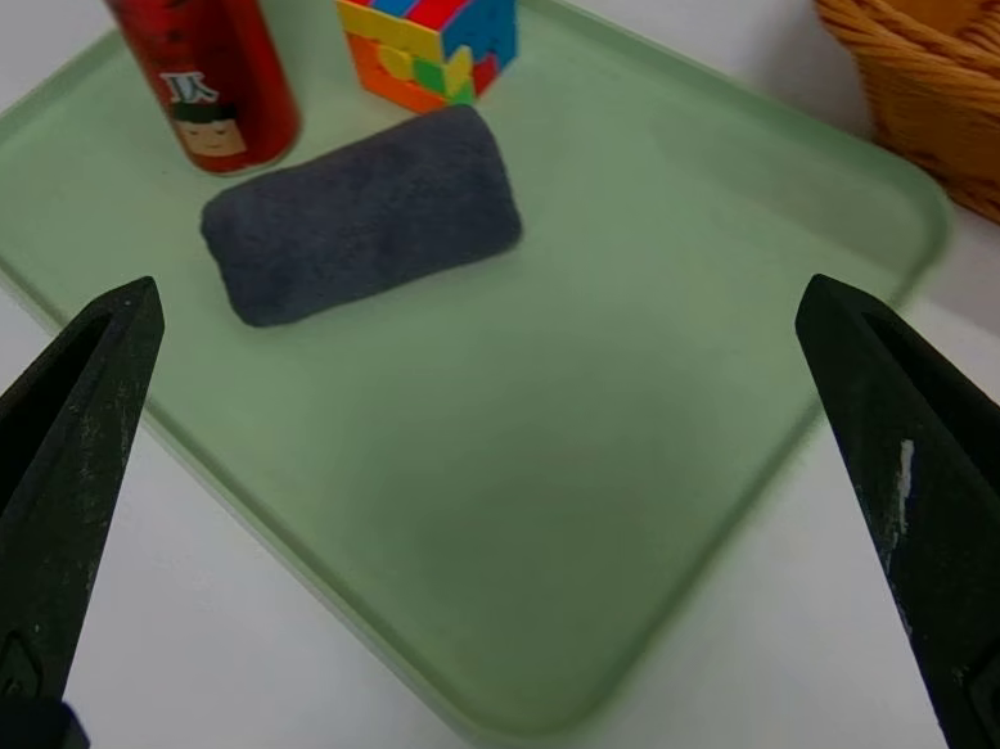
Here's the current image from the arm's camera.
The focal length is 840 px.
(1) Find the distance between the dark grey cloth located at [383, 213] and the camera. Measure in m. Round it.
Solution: 0.31 m.
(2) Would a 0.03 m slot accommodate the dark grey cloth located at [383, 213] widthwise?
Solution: No.
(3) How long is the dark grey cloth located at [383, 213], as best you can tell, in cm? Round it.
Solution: 11 cm.
